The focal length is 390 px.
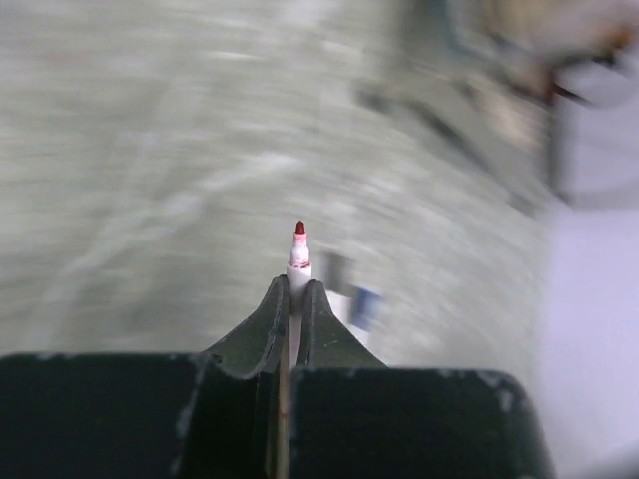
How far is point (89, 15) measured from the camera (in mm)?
192

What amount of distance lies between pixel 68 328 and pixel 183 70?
0.506 feet

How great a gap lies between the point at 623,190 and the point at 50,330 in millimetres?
861

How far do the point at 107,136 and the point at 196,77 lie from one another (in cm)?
6.5

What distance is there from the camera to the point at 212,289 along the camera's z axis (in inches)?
9.75

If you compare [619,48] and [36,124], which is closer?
[36,124]

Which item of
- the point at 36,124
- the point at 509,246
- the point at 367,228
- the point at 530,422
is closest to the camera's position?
the point at 530,422

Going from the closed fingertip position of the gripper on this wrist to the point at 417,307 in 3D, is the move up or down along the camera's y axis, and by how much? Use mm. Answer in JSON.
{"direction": "down", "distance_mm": 53}

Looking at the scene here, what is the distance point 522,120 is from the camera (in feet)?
1.518

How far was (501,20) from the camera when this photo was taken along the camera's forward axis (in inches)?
14.92

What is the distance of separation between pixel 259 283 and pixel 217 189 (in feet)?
0.235

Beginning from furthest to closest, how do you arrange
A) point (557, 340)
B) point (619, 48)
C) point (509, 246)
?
point (557, 340), point (509, 246), point (619, 48)

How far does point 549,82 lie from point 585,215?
354 mm

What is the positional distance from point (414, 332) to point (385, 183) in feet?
0.540

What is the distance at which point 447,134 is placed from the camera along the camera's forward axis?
1.447 feet

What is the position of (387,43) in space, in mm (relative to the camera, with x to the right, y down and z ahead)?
(64, -182, 356)

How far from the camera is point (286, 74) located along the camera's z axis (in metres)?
0.278

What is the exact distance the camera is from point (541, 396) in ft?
2.428

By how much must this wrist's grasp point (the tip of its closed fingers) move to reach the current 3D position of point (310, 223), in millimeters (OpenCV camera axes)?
(0, -32, 154)

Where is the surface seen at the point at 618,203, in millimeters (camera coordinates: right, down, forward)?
(544, -71, 699)

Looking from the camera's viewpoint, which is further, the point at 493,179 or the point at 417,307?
the point at 493,179

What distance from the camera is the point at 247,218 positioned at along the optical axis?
26.2 cm

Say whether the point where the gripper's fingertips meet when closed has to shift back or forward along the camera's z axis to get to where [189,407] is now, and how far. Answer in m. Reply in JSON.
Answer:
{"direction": "back", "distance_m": 0.114}

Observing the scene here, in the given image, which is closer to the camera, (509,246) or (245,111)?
(245,111)

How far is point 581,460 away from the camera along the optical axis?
2.256ft

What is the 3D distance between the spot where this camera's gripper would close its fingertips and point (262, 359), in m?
0.075

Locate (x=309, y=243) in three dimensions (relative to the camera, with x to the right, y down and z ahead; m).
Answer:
(-0.007, 0.001, 0.303)
